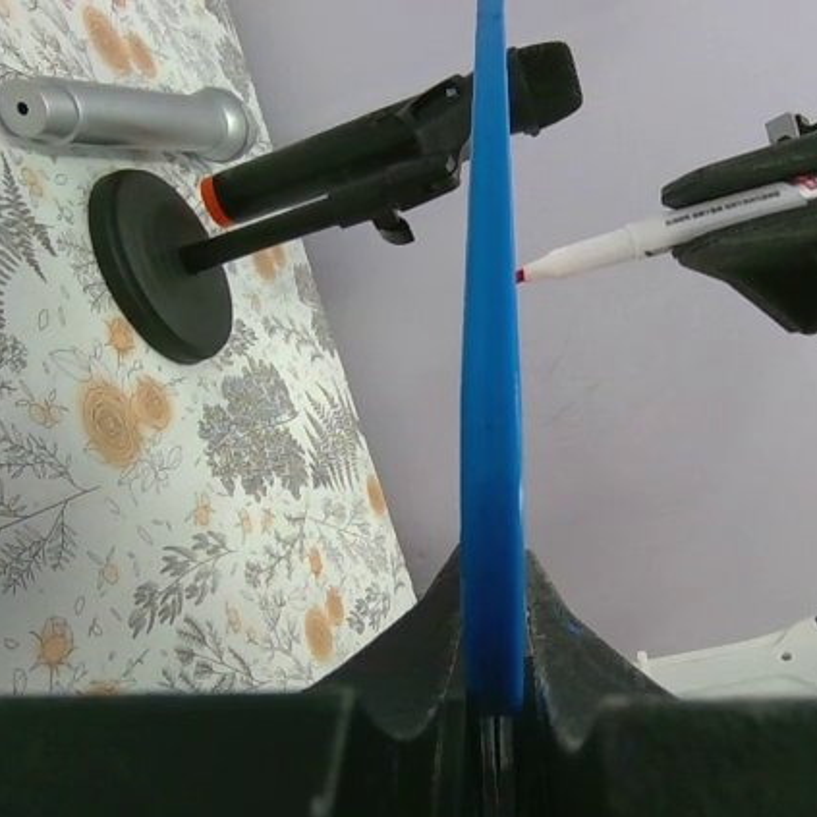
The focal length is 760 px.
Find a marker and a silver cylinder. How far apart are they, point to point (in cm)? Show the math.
Marker: pixel (651, 236), depth: about 19.6 cm
Silver cylinder: pixel (51, 111), depth: about 35.5 cm
Offset across the image: about 27.6 cm
Depth offset = 35.5 - 19.6 = 15.9 cm
Distance = sqrt(offset across the image^2 + depth offset^2) = sqrt(27.6^2 + 15.9^2) = 31.9 cm
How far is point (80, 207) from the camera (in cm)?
39.3
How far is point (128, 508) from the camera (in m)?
0.368
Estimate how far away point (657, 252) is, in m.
0.199
